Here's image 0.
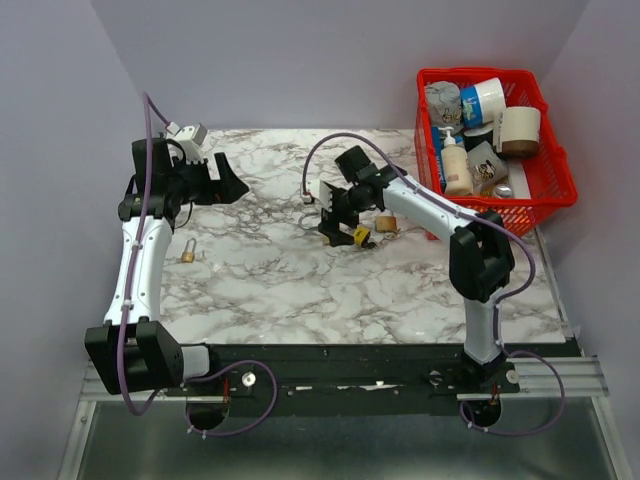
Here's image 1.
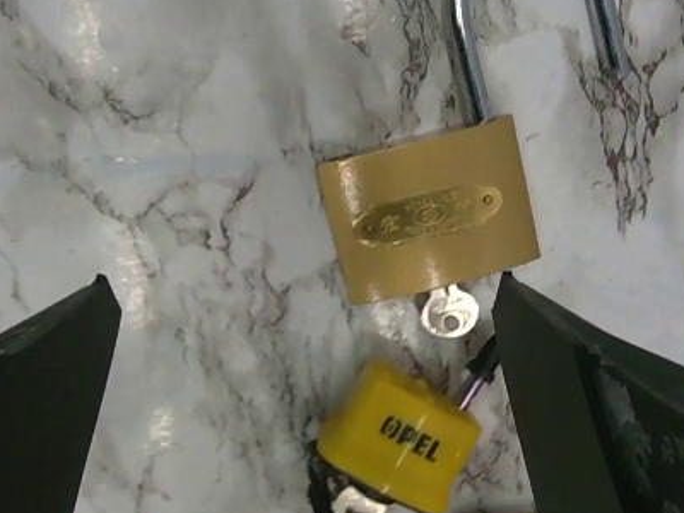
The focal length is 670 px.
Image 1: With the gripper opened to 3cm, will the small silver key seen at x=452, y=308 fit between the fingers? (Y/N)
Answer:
Y.
